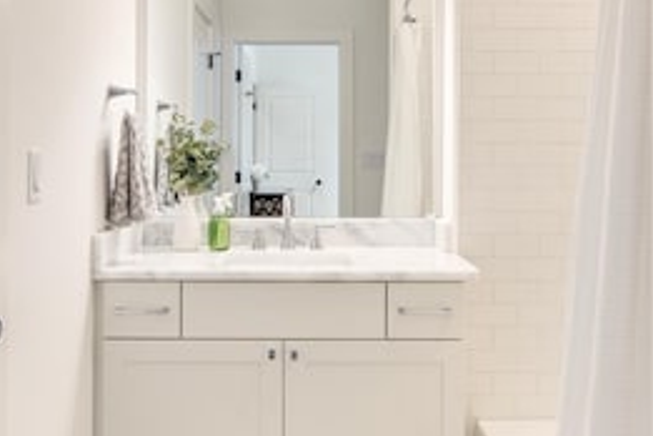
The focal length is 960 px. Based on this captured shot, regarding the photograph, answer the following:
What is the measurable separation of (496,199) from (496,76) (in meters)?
0.41

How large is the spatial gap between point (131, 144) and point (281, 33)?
84 cm

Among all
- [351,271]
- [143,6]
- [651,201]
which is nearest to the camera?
[651,201]

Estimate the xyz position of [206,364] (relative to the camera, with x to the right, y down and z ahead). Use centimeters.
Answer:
(-35, 42, 278)

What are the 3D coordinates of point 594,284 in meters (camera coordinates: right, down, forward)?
(0.40, 0.10, 1.44)

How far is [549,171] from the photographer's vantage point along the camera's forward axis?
10.5ft

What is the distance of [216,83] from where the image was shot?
11.1 feet

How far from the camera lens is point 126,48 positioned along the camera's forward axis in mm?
3112

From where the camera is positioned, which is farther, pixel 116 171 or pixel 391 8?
pixel 391 8

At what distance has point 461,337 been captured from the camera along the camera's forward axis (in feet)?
9.19

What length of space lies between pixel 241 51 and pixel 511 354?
1405 millimetres

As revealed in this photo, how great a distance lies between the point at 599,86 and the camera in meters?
1.48

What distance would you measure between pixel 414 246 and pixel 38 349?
5.19ft

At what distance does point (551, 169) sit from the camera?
319cm

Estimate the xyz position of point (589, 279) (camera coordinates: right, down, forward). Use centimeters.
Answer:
(39, 9, 145)

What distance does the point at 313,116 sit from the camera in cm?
341

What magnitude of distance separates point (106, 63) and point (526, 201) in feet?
4.70

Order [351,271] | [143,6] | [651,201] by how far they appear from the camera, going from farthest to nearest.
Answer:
[143,6] > [351,271] > [651,201]

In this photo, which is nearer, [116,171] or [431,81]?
[116,171]

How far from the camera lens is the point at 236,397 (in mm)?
2787

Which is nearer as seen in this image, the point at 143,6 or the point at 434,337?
the point at 434,337

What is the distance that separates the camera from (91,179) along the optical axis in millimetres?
2625

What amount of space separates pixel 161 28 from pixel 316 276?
3.72ft
